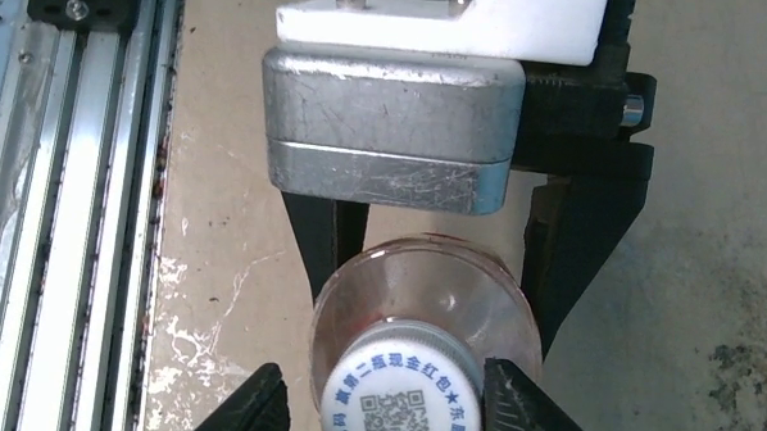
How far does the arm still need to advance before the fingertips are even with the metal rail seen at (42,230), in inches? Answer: 8.1 inches
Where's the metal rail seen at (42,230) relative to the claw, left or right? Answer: left
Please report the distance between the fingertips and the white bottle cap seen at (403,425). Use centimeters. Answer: 0.9 centimeters
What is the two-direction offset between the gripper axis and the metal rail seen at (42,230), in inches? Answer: 8.6 inches left and 3.3 inches down
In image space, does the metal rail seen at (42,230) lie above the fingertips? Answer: yes
